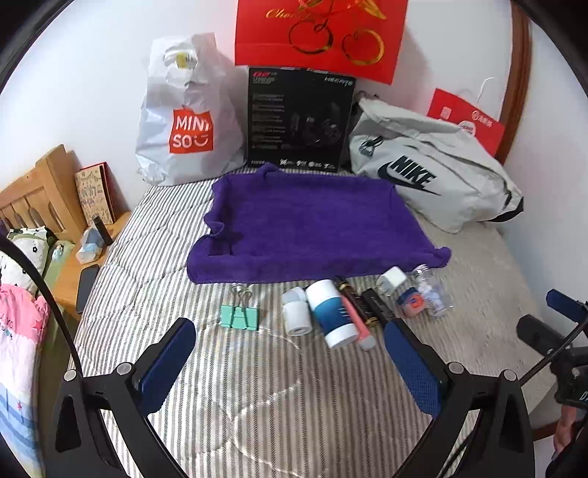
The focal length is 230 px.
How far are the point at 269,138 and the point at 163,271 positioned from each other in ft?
1.10

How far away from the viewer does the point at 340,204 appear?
406mm

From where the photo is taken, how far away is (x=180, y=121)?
12.46 inches

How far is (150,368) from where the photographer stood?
0.06m

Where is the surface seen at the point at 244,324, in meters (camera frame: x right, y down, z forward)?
(-0.053, 0.079, 0.244)

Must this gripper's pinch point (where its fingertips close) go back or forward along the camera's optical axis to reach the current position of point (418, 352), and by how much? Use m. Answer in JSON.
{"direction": "back", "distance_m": 0.056}

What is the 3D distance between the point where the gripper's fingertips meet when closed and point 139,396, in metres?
0.09

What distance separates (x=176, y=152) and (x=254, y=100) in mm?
181

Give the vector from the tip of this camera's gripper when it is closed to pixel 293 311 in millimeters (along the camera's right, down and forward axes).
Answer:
(3, 27, 109)

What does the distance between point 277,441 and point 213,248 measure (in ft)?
0.78

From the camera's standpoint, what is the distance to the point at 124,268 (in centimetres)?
28.2

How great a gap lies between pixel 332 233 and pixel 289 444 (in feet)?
0.97

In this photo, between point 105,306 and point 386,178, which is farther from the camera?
point 386,178

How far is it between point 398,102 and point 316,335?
56.7 cm

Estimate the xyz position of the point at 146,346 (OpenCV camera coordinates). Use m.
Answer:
(-0.173, 0.109, 0.213)

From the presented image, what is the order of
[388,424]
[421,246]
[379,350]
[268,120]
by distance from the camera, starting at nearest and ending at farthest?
[388,424] < [379,350] < [421,246] < [268,120]

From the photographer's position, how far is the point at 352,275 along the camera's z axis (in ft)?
0.99

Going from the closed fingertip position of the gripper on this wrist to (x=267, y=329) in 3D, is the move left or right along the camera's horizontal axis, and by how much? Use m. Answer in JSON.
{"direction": "left", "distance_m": 0.027}

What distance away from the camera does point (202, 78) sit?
253 millimetres

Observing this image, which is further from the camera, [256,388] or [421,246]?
[421,246]

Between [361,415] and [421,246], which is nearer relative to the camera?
[361,415]

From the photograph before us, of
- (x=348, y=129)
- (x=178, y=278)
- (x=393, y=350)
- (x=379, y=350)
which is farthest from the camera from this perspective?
(x=348, y=129)

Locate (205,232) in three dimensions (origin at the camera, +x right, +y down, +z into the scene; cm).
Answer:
(-13.7, -3.5, 34.3)

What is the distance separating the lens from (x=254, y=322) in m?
0.25

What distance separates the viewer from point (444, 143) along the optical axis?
13.41 inches

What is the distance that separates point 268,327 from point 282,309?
28 millimetres

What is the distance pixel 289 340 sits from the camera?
0.791 feet
